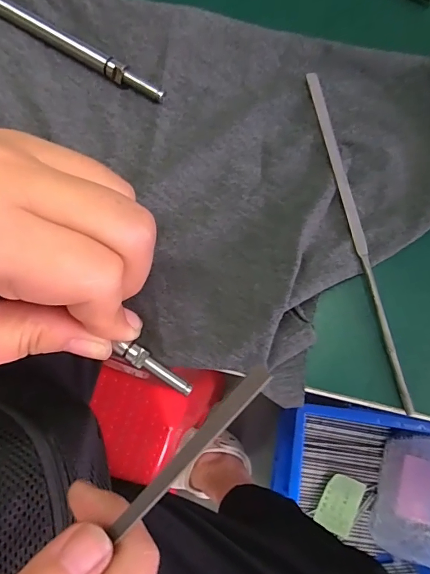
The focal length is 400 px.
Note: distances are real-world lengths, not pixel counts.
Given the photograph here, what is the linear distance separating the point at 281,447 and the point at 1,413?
0.605 meters

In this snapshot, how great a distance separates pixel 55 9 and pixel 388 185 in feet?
0.528

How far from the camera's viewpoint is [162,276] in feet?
0.511

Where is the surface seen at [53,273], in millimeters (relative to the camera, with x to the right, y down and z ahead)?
(-42, -4, 106)

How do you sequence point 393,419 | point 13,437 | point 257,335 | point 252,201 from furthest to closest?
point 393,419 > point 13,437 > point 252,201 > point 257,335

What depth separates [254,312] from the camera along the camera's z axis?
0.473 feet

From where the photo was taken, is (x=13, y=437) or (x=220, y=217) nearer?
(x=220, y=217)

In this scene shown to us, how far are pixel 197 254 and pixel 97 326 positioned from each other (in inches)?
1.94

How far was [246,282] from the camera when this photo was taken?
0.152 meters

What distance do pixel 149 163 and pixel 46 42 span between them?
7.4cm

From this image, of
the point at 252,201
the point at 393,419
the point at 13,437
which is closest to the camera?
the point at 252,201

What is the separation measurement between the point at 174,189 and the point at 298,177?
0.167 ft

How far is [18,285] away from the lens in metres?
0.105

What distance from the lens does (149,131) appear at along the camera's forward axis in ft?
0.553

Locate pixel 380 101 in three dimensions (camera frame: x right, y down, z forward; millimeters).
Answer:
(70, -78, 170)

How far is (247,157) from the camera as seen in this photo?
0.545 ft

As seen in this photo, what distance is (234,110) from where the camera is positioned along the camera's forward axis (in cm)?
16.9

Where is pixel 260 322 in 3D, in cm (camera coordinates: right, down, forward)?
(1.6, 1.2, 14.1)

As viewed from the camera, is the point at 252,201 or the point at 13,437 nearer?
the point at 252,201

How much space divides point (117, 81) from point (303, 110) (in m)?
0.080

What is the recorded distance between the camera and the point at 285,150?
0.546 feet

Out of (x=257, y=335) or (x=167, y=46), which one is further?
(x=167, y=46)

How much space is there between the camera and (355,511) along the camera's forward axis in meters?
0.671
